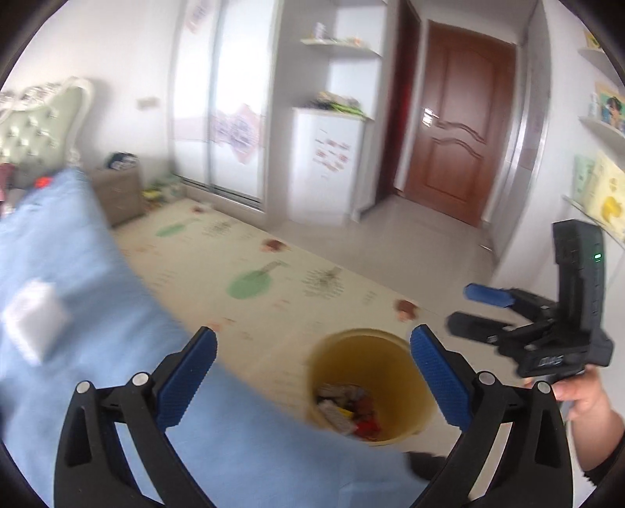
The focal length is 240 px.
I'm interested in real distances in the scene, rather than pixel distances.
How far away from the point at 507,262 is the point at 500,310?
26.8 cm

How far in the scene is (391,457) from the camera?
132 mm

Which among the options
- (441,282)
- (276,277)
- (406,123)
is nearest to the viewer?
(276,277)

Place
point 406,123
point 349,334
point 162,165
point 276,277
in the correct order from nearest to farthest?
point 349,334 < point 276,277 < point 162,165 < point 406,123

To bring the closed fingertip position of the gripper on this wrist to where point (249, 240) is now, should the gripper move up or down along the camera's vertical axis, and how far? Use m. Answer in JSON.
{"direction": "up", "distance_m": 0.158}

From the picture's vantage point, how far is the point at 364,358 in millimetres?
585

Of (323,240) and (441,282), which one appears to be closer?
(441,282)

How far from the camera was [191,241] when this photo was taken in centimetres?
125.8

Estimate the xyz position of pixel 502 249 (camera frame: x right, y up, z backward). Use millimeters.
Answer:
(1132, 76, -1116)

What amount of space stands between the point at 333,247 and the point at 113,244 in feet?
3.75

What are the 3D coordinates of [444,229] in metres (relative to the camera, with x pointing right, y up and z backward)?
(1.095, 0.268, -1.804)

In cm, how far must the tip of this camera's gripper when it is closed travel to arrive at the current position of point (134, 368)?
16.1

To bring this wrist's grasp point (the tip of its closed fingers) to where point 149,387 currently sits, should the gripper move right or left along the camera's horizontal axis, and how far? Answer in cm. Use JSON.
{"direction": "left", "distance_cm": 5.5}

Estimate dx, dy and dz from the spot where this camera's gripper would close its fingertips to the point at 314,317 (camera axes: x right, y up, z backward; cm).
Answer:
(0.2, -17.9, -78.1)

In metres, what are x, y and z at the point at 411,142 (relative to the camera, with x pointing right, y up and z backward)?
(0.951, 1.171, -2.017)

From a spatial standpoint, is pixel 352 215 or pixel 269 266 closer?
pixel 269 266

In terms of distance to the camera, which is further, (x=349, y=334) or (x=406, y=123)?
(x=406, y=123)

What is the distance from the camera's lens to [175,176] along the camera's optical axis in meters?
1.80

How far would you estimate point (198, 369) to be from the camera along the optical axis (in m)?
0.09

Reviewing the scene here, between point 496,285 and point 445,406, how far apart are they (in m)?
1.45

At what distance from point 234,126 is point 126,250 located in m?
1.01

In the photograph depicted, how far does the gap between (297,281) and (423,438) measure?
32.40 inches

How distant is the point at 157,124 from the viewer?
4.913 ft

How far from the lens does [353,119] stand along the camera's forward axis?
1.20m

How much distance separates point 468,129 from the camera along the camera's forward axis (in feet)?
5.37

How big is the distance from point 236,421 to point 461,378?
139 millimetres

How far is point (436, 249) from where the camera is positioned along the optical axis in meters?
1.50
